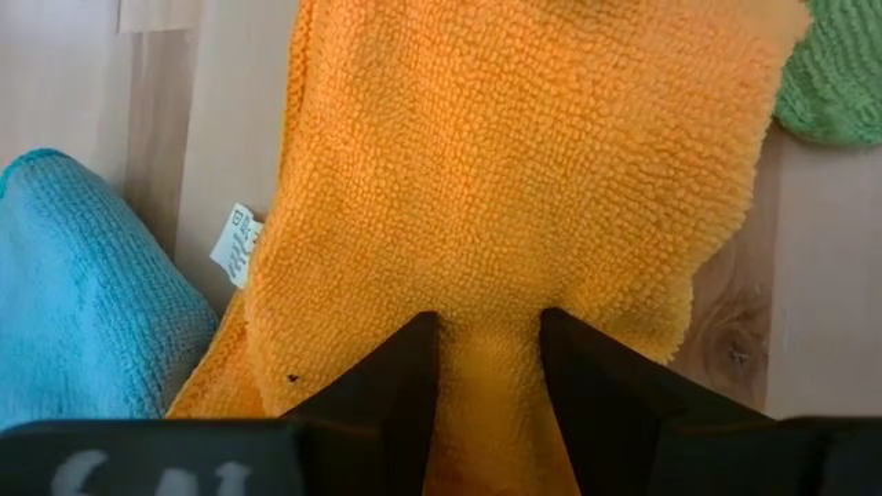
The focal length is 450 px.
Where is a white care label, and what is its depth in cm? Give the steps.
Pixel: (234, 247)
Edges: (226, 273), (253, 217)
Size in pixels = √((253 − 226)² + (273 − 217)²) = 62 px
Physical size ≈ 2.0 cm
Depth = focal length × physical size / size in pixels = 450 × 2.0 / 62 = 14.5 cm
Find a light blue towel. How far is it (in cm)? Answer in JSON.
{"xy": [108, 324], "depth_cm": 12.8}
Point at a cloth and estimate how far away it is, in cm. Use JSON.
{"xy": [525, 135], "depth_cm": 9.5}
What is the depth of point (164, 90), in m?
0.15
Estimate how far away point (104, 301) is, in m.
0.13
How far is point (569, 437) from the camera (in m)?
0.09
